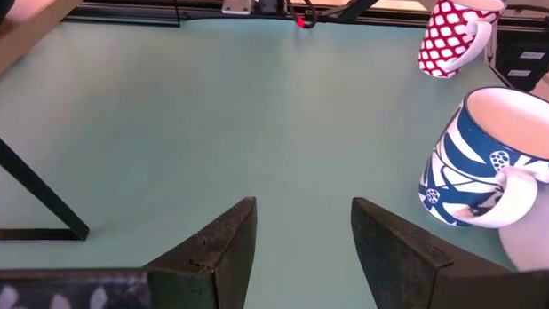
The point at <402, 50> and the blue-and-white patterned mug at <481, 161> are 14 inches apart.
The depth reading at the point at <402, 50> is 19 inches.
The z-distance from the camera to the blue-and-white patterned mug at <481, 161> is 8 inches.
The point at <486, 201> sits 9 inches from the camera.
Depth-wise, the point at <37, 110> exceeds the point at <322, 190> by 2 inches.
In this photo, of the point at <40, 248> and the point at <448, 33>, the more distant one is the point at <448, 33>.
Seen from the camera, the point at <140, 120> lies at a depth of 13 inches.
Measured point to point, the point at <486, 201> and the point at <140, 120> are 14 inches apart.
